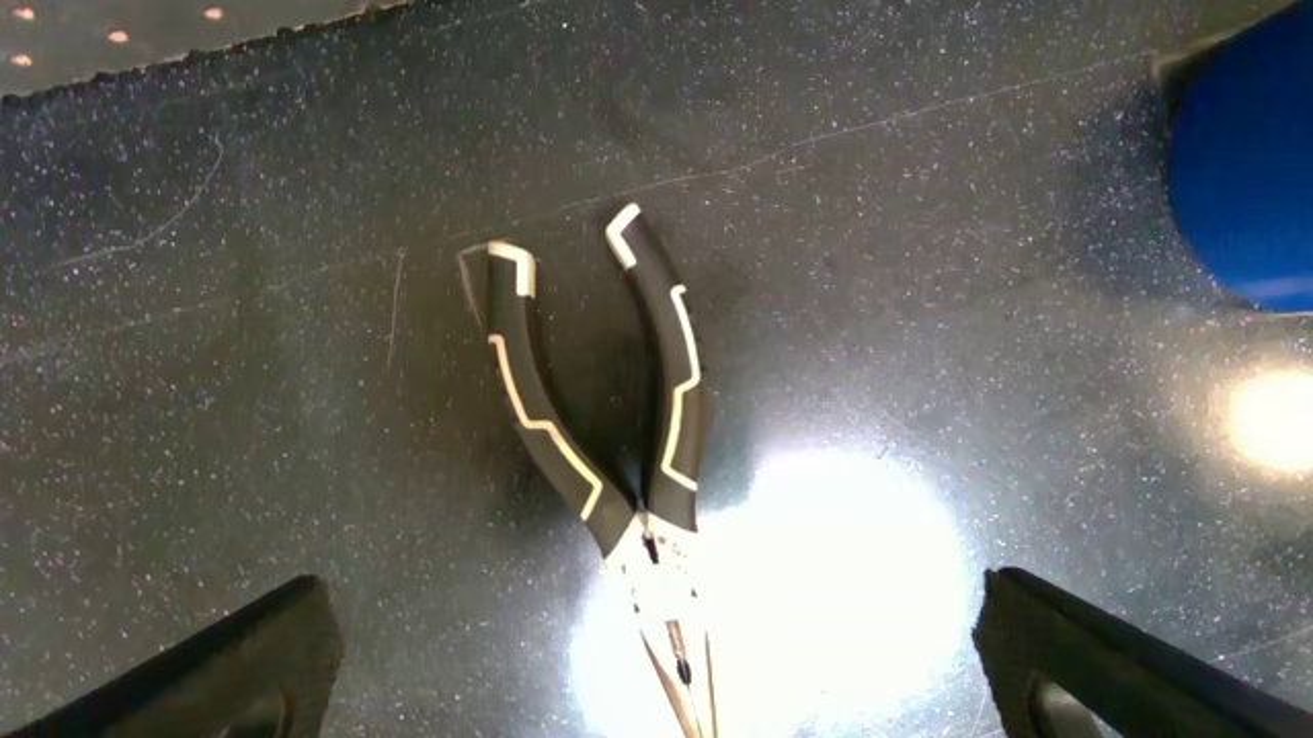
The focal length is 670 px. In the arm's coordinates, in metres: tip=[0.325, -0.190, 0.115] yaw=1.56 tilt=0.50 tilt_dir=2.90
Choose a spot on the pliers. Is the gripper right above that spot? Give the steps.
Pliers: pixel (675, 435)
Where the gripper would land: (623, 505)
Error right in the image ≈ 0.015 m
Error up in the image ≈ 0.020 m
Image right, in the arm's axes = (cos(yaw), sin(yaw)) = (cos(1.56), sin(1.56)) = (0.011, 1.000)
Image up, in the arm's axes = (-sin(yaw), cos(yaw)) = (-1.000, 0.011)
Move = error right · image right + error up · image up = 0.015 · (0.011, 1.000) + 0.020 · (-1.000, 0.011) = (-0.020, 0.015) m
Target = tip + move = (0.325, -0.190) + (-0.020, 0.015) = (0.305, -0.175) m
Length of the move = √((-0.020)² + 0.015²) = 0.025 m
Lined up (within 0.02 m)? 0.025 ≥ 0.02, so no
